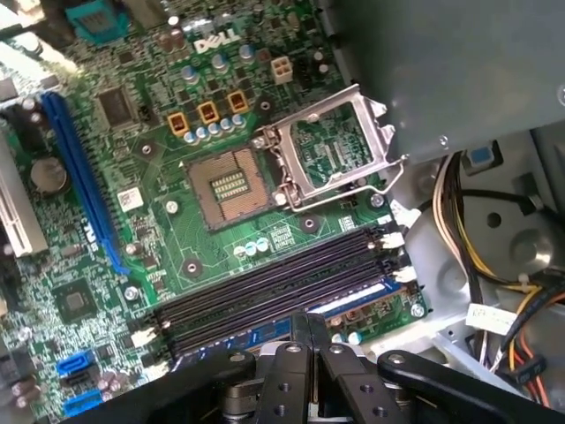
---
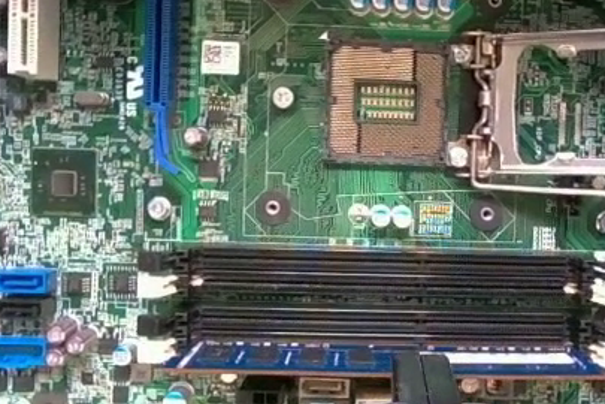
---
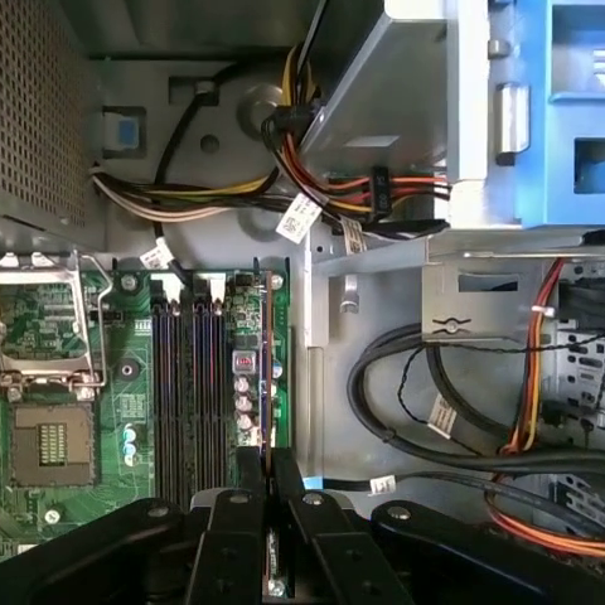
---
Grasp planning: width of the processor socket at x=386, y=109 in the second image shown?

The processor socket at x=386, y=109 in the second image shown measures 3.9 centimeters across.

